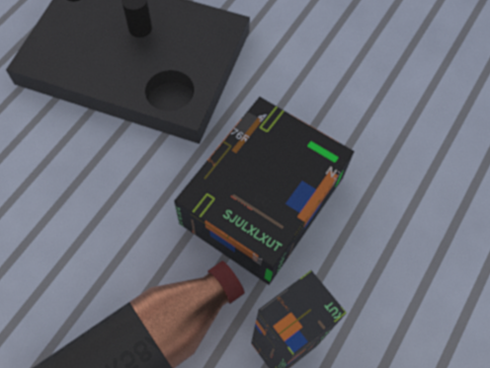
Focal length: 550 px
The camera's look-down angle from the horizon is 64°.
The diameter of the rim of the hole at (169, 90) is 4.5 centimetres.
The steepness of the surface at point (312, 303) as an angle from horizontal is 0°.
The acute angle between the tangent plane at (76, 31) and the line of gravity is 90°.
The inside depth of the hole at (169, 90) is 1.9 centimetres.
